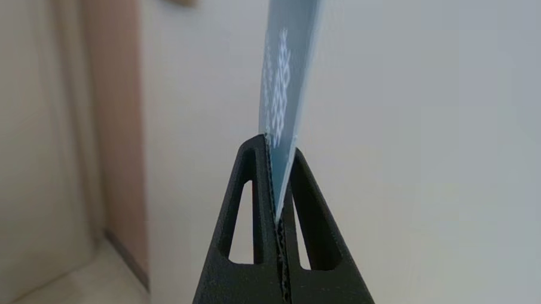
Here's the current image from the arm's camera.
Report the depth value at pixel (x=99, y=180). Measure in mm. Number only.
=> 1023
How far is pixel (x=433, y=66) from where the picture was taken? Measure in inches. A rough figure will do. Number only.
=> 12
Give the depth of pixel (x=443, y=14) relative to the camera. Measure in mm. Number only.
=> 285
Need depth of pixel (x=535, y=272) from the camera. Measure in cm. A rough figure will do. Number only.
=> 31
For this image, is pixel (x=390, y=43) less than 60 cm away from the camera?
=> yep
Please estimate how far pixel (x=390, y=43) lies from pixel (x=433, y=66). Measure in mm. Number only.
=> 38
